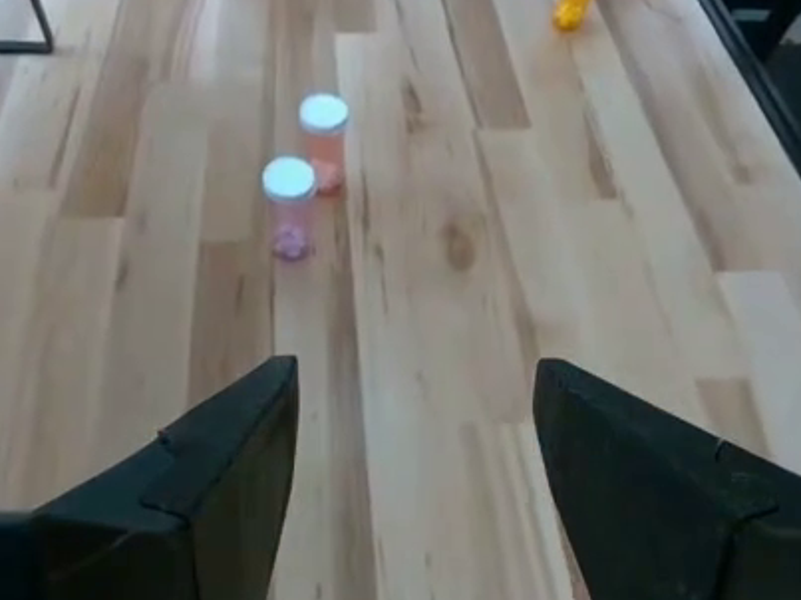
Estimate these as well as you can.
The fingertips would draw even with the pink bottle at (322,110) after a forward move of 10 in.
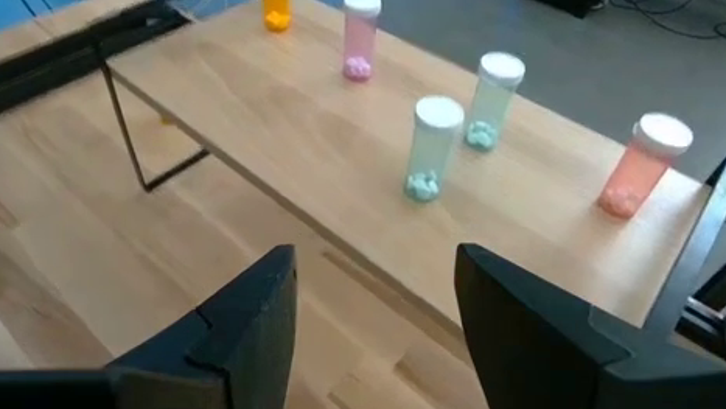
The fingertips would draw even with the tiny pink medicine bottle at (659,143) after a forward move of 6 in.
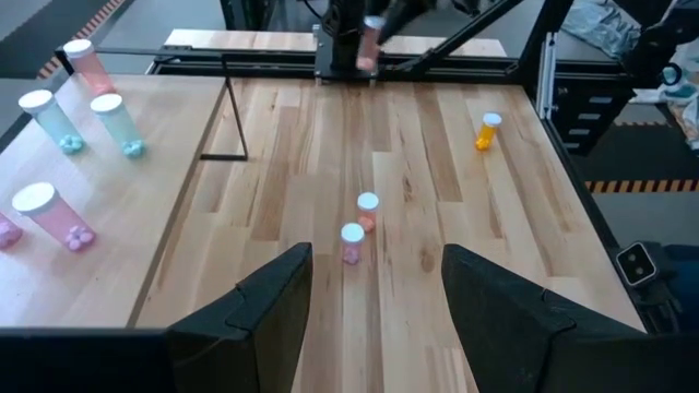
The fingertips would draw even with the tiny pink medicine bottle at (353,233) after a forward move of 11 in.
